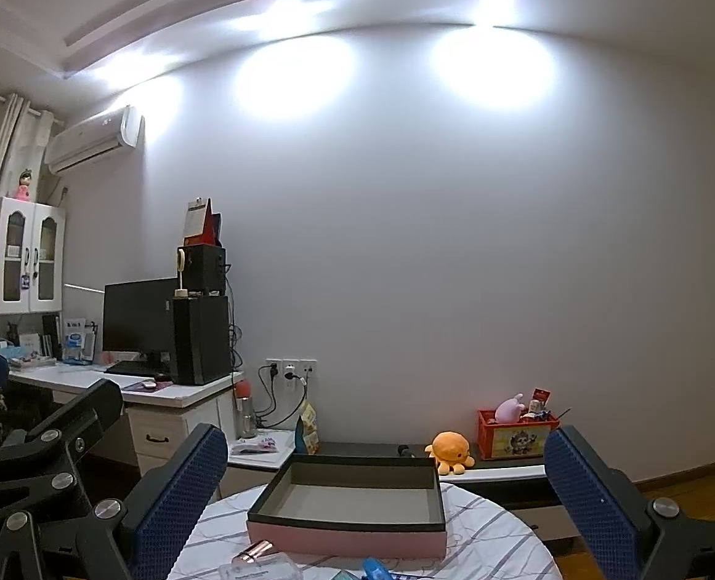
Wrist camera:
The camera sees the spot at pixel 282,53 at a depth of 183 centimetres.
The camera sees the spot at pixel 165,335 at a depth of 164 centimetres.
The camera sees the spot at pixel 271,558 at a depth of 35 centimetres.
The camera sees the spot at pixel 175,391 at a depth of 132 centimetres.
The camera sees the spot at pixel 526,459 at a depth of 132 centimetres.
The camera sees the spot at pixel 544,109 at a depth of 160 centimetres.
